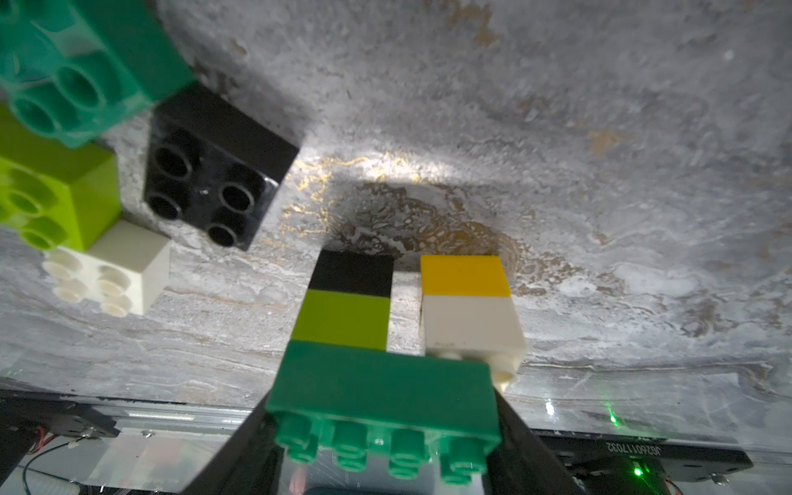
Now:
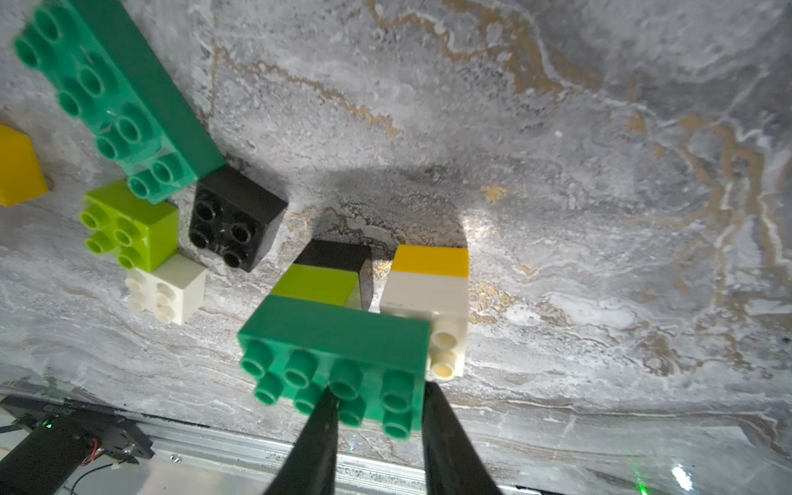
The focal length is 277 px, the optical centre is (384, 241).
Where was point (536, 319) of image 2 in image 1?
[591, 289]
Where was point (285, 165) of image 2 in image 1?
[298, 87]
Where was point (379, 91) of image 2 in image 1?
out of view
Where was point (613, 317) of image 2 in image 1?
[675, 286]
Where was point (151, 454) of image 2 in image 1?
[116, 433]
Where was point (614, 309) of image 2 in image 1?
[680, 279]
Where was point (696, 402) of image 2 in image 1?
[711, 356]
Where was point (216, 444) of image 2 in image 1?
[196, 419]
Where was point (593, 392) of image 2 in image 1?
[618, 353]
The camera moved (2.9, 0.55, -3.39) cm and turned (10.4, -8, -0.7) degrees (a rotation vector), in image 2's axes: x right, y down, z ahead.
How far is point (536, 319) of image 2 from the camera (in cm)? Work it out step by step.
In image 1: (591, 289)
Lens distortion: small
Corrected for the turn = (591, 289) rotated by (-10.4, 8, 0.7) degrees = (672, 357)
Parallax in x = 672 − 536 = 136 px
Pixels from centre = 672 − 384 = 288 px
Depth = (focal length × move right − pixels from centre × move ahead) / parallax = (277 × 2.9 − 288 × (-3.39)) / 136 = (803.3 − (-976.32)) / 136 = 1779.62 / 136 = 13.1 cm
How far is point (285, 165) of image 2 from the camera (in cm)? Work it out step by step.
In image 1: (298, 87)
Lens distortion: small, but non-square pixels can throw off triangulation
Depth by eye ≈ 11.1 cm
